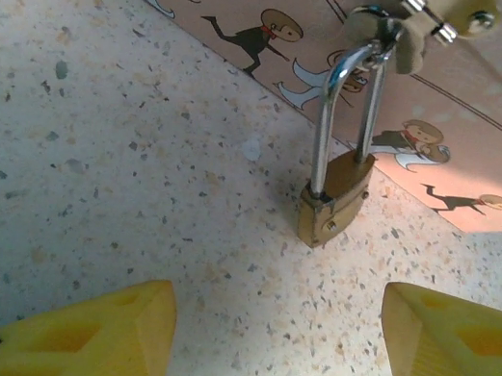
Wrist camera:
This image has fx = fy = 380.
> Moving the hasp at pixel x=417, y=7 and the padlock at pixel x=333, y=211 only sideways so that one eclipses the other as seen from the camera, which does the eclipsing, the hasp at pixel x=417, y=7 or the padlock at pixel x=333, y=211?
the hasp
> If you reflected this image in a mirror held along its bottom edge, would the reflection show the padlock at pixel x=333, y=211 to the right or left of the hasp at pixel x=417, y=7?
left
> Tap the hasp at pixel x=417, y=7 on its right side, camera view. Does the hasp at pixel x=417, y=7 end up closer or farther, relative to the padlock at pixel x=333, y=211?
closer
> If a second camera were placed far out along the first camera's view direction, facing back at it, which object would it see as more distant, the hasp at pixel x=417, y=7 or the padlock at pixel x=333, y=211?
the hasp
